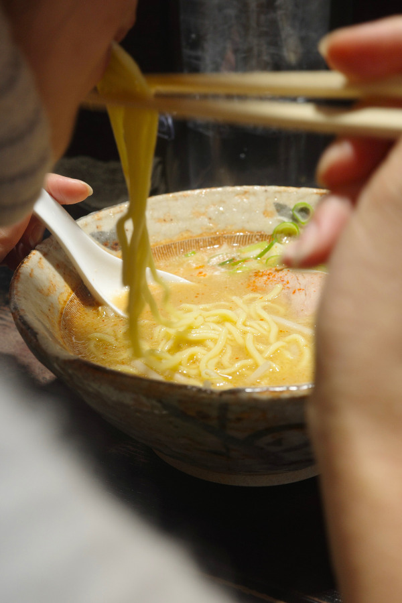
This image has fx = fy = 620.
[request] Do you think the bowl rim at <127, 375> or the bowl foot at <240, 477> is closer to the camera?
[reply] the bowl rim
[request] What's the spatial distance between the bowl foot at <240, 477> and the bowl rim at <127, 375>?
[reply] approx. 93 mm
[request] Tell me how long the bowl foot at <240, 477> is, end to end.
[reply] approx. 85 mm
